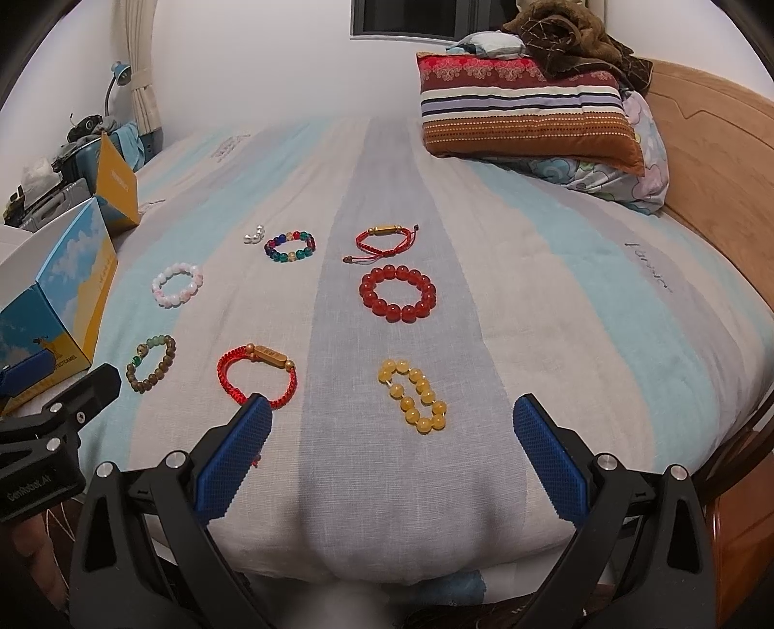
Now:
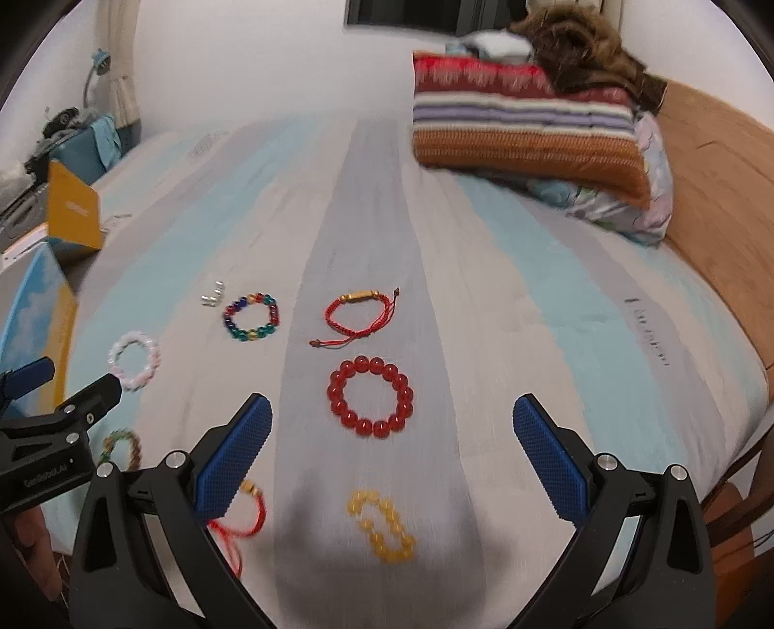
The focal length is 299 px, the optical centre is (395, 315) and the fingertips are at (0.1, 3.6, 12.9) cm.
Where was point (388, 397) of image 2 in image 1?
[414, 294]
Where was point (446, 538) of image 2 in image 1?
[477, 407]
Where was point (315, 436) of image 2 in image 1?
[348, 320]
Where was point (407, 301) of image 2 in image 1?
[426, 233]
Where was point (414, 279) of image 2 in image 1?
[430, 220]
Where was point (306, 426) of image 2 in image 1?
[340, 313]
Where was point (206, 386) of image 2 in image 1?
[248, 294]
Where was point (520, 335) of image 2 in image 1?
[531, 259]
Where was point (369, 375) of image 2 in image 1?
[396, 281]
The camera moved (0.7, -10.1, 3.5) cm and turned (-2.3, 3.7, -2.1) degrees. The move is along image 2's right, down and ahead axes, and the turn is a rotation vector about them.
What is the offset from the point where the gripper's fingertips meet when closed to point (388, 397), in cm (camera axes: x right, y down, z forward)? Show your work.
In image 1: (414, 294)
Lens distortion: small
Without the rotation = (414, 294) rotated by (2.3, -3.7, 2.1) degrees = (396, 282)
Shift in y = 282 - 397 = -115 px
Pixels from centre = 282 - 315 = -33 px
Depth = (focal length * move down - pixels from centre * move ahead) / shift = (299 * (-10.1) - (-33) * 3.5) / (-115) = (-3019.9 - (-115.5)) / (-115) = -2904.4 / (-115) = 25.3 cm
Right of the camera ~ -0.6 cm
Down from the camera ~ 7.1 cm
Offset = (right, down, depth) - fingertips = (-0.6, 7.1, 25.3) - (0.1, 3.6, 12.9) = (-0.7, 3.5, 12.4) cm
Would the fingertips close on that exact spot? no
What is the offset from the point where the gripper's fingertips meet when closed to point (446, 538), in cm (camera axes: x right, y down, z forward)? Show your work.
In image 1: (477, 407)
Lens distortion: too large to triangulate
Estimated depth ~ 16.7 cm
Right of the camera ~ 3.7 cm
Down from the camera ~ 16.0 cm
Offset = (right, down, depth) - fingertips = (3.7, 16.0, 16.7) - (0.1, 3.6, 12.9) = (3.6, 12.4, 3.8) cm
Would the fingertips close on that exact spot? no
